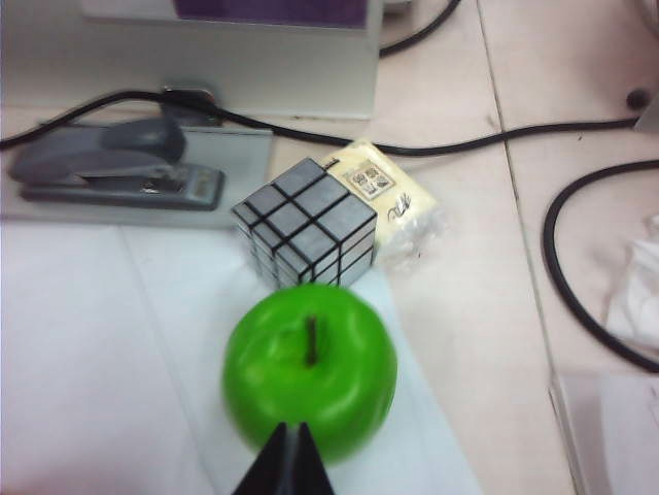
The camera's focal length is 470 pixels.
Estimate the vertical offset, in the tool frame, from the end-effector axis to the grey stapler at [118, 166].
down 2.9cm
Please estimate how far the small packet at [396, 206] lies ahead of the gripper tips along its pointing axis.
approximately 19.7cm
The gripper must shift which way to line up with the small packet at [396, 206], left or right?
right
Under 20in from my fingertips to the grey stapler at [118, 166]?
yes
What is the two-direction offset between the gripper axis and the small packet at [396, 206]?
right 4.3cm; down 4.8cm
